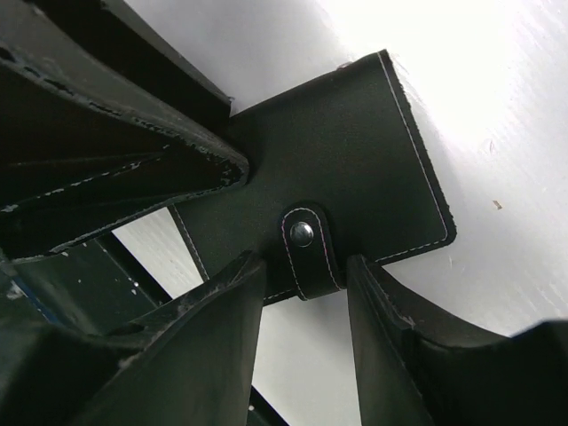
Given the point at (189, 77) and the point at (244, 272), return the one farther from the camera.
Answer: That's the point at (189, 77).
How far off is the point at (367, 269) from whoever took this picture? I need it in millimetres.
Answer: 112 millimetres.
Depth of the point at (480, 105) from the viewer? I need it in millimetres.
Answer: I'd estimate 140 millimetres.
